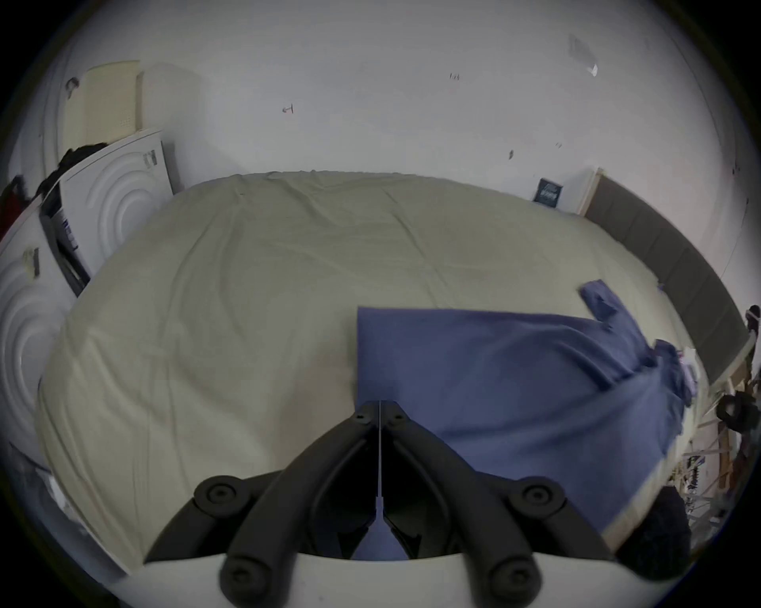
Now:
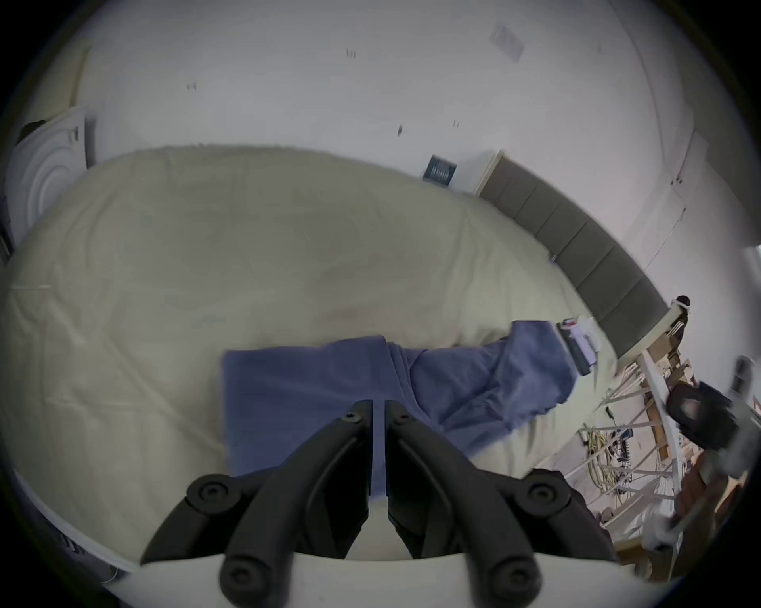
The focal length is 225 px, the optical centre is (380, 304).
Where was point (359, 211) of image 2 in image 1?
[535, 267]
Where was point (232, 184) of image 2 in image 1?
[395, 231]
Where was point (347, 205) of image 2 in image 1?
[522, 259]
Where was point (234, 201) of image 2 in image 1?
[418, 259]
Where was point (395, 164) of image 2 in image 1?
[508, 189]
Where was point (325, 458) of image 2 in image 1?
on the gripper
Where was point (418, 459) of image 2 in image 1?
on the gripper
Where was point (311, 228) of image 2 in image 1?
[518, 299]
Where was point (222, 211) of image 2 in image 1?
[416, 276]
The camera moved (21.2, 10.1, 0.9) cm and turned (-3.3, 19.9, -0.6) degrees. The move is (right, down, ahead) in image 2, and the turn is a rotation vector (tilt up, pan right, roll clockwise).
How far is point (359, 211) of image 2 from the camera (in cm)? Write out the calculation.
In image 1: (535, 267)
Lens distortion: too large to triangulate
Estimated depth ≈ 45.4 cm
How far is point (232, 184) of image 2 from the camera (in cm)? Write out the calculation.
In image 1: (395, 231)
Lens distortion: too large to triangulate
Estimated depth ≈ 37.5 cm
